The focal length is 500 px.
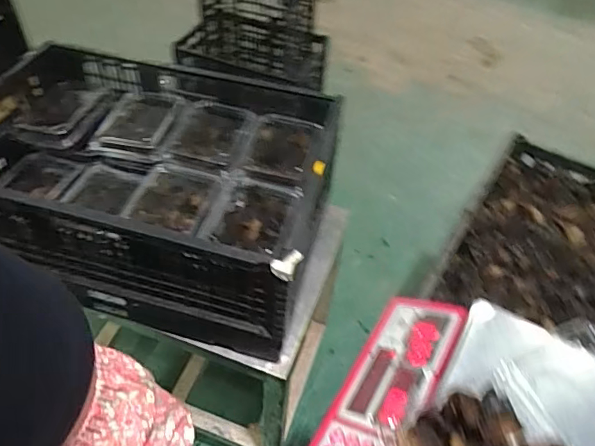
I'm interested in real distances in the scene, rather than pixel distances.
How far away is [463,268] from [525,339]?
0.354 meters

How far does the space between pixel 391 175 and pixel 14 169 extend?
1.361 m

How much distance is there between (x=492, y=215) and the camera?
35.95 inches

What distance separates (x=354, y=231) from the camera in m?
1.732

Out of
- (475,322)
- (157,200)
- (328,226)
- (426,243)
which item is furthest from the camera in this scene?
(426,243)

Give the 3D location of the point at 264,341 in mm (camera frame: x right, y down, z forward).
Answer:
(-52, 184, 780)

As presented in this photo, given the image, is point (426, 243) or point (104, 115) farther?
point (426, 243)

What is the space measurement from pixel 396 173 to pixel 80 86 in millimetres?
1261

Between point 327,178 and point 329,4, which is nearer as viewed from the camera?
point 327,178

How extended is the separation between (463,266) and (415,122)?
1.407 meters

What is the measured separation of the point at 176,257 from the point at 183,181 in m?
0.173

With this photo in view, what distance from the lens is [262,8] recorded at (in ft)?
6.491

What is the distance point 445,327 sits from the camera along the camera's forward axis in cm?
55.4

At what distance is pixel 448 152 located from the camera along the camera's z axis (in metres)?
2.043

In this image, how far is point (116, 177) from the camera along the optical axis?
884 millimetres

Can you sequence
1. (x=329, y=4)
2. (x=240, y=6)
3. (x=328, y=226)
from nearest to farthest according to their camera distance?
(x=328, y=226)
(x=240, y=6)
(x=329, y=4)

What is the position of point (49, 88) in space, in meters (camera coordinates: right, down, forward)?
(-0.504, -0.273, 0.992)

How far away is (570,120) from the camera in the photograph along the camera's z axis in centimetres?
202.6

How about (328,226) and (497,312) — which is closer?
(497,312)

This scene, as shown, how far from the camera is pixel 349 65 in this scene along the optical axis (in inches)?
93.80

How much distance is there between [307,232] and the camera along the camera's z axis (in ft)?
2.870

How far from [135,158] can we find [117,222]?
0.780 feet

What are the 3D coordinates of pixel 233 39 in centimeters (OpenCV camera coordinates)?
(-28.6, -81.2, 216.7)
